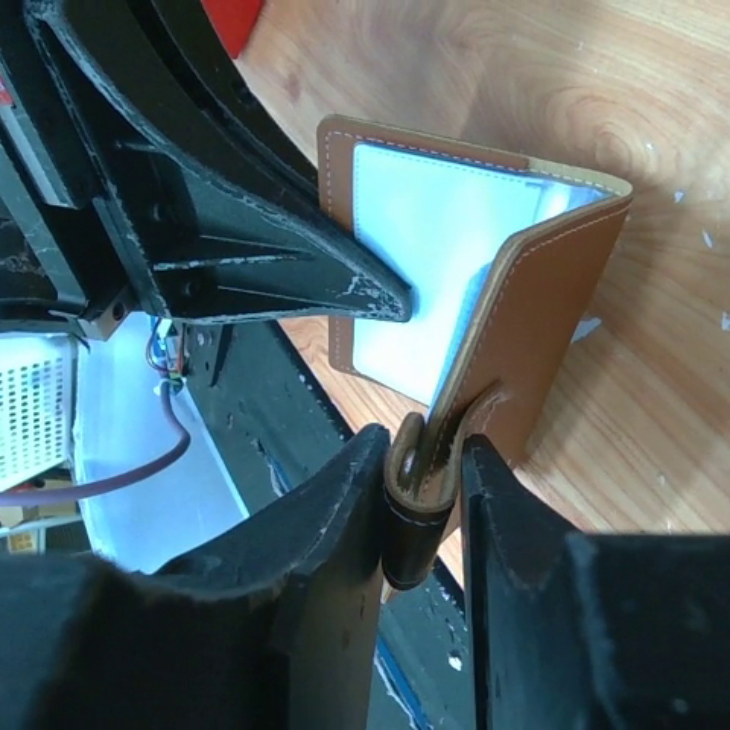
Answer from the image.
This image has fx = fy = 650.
**Question:** To slide the card holder near (490,221) away from the centre of the photo, which side of it should you push on, left or right?
**Answer:** left

**Question:** To slide the brown cover near (548,266) away from the centre of the photo, which side of it should you push on, right or left?
**Answer:** left

